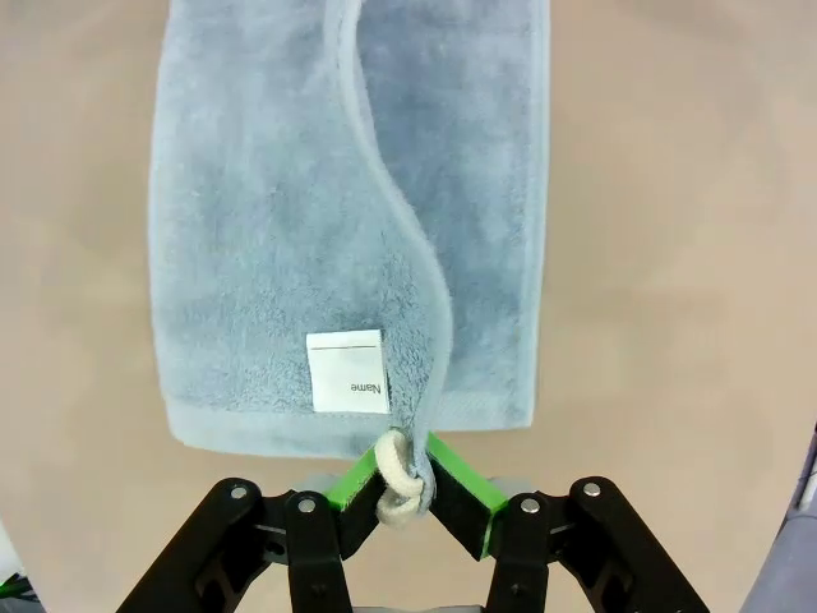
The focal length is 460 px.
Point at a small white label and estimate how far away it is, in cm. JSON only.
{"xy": [347, 369], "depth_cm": 20.1}
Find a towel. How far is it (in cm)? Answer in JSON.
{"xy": [350, 160], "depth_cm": 18.5}
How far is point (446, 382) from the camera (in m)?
0.203
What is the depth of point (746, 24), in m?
0.164
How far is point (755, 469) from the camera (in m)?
0.215
